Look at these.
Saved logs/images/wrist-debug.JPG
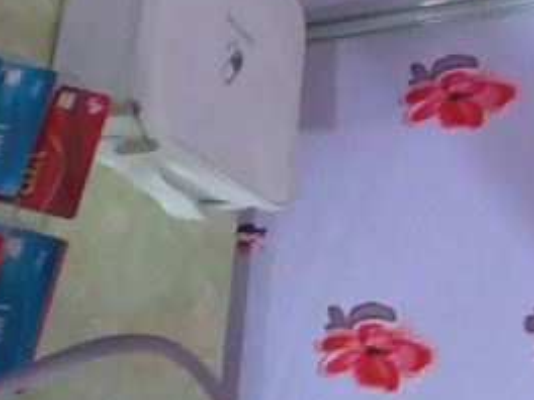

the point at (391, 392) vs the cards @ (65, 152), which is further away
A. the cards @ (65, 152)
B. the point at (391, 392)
B.

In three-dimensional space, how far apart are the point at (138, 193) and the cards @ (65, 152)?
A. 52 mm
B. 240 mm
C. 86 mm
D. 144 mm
B.

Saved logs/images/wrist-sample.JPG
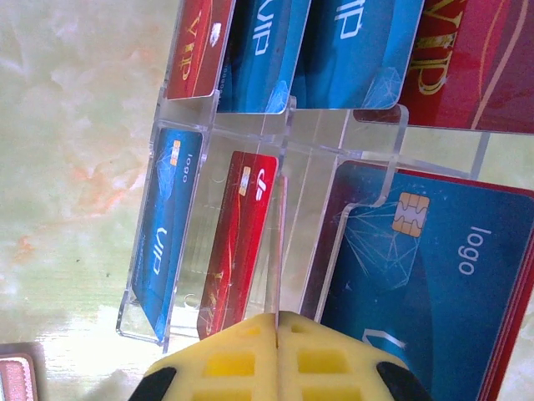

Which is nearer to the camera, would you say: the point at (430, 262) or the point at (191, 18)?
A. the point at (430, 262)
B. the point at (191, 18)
A.

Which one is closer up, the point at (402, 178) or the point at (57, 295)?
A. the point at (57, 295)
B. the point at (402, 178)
B.

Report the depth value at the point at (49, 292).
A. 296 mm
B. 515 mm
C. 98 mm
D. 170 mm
D.

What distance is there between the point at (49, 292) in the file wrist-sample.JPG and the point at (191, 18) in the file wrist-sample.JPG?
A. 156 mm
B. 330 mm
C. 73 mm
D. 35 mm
A.

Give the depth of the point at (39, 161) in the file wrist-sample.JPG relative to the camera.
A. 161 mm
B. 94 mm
A.

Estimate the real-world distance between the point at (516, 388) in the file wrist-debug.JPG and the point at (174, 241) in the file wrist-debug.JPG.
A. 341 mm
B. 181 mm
A.

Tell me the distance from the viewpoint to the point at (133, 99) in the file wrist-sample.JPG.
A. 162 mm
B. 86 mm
A.

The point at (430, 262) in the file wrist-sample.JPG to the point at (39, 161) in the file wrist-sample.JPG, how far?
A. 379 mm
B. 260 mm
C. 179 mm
C.

